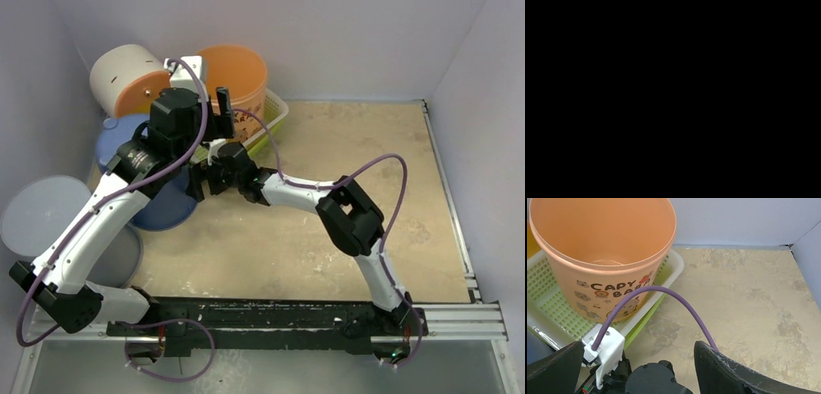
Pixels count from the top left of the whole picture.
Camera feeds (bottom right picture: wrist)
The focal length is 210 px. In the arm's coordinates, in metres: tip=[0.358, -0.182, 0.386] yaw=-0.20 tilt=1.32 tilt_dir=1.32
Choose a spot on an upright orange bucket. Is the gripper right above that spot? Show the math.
Upright orange bucket: pixel (606, 248)
Where the gripper would land: (623, 382)
Error right in the image ≈ -0.053 m
Error up in the image ≈ 0.325 m
Image right, in the arm's axes = (cos(yaw), sin(yaw)) = (cos(-0.20), sin(-0.20)) = (0.980, -0.199)
Image up, in the arm's axes = (-sin(yaw), cos(yaw)) = (0.199, 0.980)
Move = error right × image right + error up × image up = -0.053 × (0.980, -0.199) + 0.325 × (0.199, 0.980) = (0.013, 0.329) m
New position = tip + move = (0.358, -0.182) + (0.013, 0.329) = (0.371, 0.147) m
Distance to move = √(0.013² + 0.329²) = 0.329 m
Lined up (within 0.02 m)? 0.329 ≥ 0.02, so no
